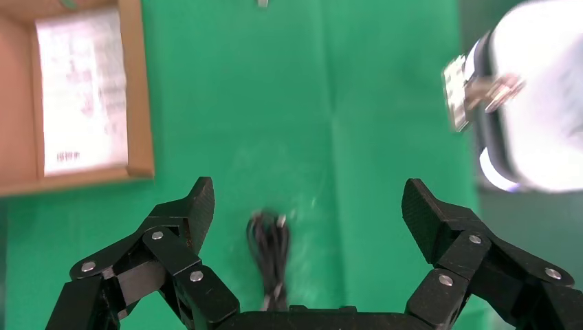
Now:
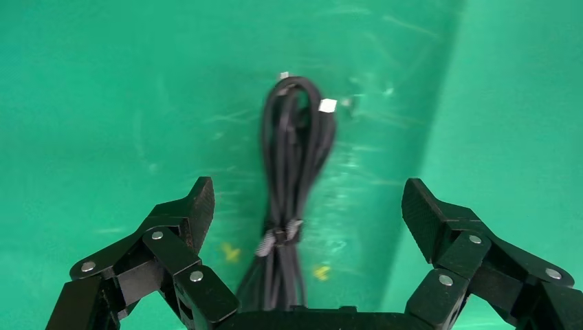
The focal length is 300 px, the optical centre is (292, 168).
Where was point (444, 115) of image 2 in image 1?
[346, 220]
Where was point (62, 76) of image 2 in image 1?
hidden
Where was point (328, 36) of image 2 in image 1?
[273, 196]
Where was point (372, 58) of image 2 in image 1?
[299, 201]
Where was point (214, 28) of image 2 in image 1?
[216, 207]
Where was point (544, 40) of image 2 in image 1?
[384, 169]
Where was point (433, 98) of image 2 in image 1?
[337, 213]
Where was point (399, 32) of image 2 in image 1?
[308, 185]
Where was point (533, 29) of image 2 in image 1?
[376, 165]
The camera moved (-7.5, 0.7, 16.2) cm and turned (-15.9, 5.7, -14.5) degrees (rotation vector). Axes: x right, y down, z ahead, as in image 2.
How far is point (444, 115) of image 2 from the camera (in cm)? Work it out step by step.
Match in image 1: (346, 220)
Lens distortion: small
With the camera's turn undone = (346, 220) rotated by (15.9, -5.7, 14.5) degrees = (311, 145)
Shift in x = 311 - 444 = -133 px
Pixels from centre = 311 - 292 = 19 px
Depth = (focal length · move right - pixels from centre · move ahead) / shift = (300 · (-7.5) - 19 · 16.2) / (-133) = (-2250 - 307.8) / (-133) = -2557.8 / (-133) = 19.2 cm
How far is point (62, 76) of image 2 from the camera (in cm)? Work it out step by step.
Match in image 1: hidden, so can't triangulate
Estimated depth ≈ 19.2 cm
